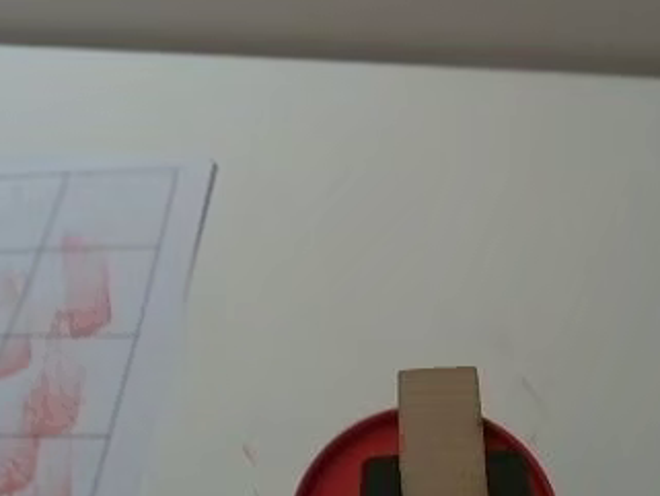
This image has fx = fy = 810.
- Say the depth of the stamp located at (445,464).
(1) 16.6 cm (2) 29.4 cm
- 1
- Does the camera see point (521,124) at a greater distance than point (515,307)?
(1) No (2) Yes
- 2
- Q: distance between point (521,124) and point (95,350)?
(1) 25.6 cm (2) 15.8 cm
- 2
